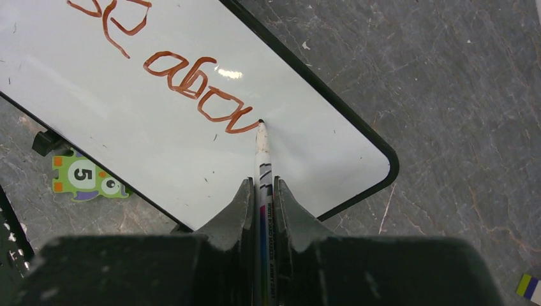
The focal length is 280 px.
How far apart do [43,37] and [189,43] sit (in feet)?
0.393

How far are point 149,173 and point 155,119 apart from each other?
0.063 m

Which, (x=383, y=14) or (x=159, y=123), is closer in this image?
(x=159, y=123)

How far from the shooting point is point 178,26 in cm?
16.2

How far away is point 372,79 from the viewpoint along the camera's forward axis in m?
0.344

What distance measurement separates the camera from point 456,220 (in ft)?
1.250

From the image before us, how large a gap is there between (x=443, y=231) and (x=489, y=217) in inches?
3.11

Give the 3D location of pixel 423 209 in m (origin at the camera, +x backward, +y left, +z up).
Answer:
(-0.369, -0.208, -0.075)

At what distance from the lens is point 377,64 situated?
345 mm

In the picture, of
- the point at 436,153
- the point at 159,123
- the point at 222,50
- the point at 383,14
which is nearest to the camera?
the point at 222,50

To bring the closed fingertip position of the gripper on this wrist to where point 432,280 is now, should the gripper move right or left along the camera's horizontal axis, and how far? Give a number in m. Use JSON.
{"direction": "right", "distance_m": 0.020}

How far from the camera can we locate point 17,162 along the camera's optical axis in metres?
0.273

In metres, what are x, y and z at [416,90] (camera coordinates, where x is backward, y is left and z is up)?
(-0.358, -0.192, 0.082)

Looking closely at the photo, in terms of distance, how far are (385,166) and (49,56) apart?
255 millimetres

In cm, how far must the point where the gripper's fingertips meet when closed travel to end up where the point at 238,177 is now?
7.5

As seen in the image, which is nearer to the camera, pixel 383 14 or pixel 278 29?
pixel 278 29

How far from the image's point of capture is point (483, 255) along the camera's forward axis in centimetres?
39.3

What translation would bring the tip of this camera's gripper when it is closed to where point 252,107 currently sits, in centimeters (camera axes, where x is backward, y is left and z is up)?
(-3.1, 0.9, 4.7)

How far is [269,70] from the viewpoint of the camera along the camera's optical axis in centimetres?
16.2

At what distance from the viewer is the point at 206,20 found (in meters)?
0.155

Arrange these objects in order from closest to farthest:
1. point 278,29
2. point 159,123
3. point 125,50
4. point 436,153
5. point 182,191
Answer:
point 125,50
point 159,123
point 182,191
point 278,29
point 436,153

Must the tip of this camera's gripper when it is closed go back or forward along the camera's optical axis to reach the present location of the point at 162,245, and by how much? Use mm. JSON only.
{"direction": "back", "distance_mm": 116}

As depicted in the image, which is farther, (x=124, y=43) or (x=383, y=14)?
(x=383, y=14)

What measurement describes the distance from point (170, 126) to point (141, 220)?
0.473 ft

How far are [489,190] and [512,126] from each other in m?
0.098

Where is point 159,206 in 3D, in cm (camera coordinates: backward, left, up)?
(-27.8, 11.1, -5.3)

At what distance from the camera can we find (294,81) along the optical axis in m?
0.161
